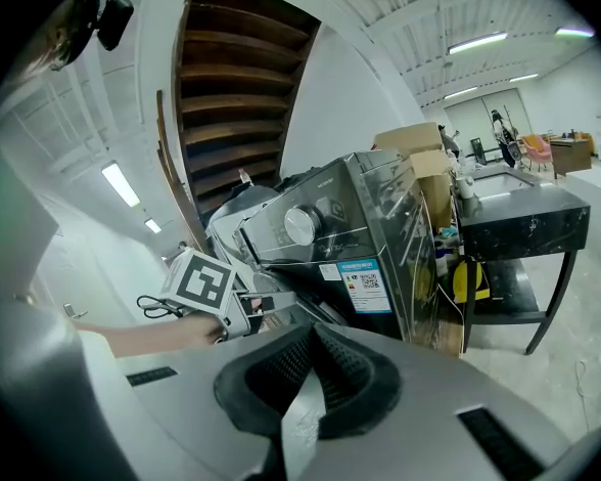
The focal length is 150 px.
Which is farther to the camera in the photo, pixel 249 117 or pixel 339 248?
pixel 249 117

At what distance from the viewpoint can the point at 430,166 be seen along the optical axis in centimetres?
56.6

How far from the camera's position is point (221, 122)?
1.299 meters

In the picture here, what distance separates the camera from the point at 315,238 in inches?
9.75

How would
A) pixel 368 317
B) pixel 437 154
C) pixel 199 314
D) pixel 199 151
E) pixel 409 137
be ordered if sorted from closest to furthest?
pixel 199 314 → pixel 368 317 → pixel 437 154 → pixel 409 137 → pixel 199 151

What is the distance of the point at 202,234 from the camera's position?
5.804 ft

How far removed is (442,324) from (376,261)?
0.905m

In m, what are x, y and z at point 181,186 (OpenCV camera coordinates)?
(-1.493, -0.677, 1.646)

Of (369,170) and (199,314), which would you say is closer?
(199,314)

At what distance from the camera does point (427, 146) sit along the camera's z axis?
0.997 meters

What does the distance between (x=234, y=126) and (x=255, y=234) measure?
165.6 cm

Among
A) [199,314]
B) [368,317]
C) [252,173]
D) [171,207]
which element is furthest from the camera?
[171,207]

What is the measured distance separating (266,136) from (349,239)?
6.937ft

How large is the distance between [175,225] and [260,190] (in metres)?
4.685

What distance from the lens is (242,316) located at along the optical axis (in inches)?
6.79

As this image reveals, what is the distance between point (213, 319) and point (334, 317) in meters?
0.239

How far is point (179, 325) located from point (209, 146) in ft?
5.889

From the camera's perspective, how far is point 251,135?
160.1 centimetres

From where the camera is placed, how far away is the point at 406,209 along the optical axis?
0.308 metres

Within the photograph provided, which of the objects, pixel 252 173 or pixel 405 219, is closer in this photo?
pixel 405 219

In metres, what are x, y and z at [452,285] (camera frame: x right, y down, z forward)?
(1.037, 0.299, 0.762)

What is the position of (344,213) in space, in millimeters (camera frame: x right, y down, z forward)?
(60, -37, 203)

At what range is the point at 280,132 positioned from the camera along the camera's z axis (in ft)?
6.046
